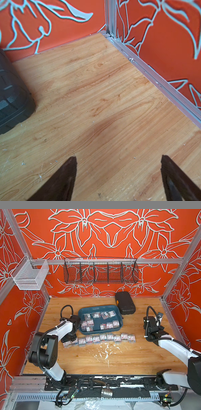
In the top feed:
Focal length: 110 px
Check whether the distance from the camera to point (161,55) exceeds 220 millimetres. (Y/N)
Y

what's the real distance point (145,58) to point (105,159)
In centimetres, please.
about 35.4 centimetres

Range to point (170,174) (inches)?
about 3.0 inches

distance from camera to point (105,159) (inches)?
about 8.6 inches

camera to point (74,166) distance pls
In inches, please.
about 3.8 inches

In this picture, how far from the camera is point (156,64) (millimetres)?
about 364 millimetres

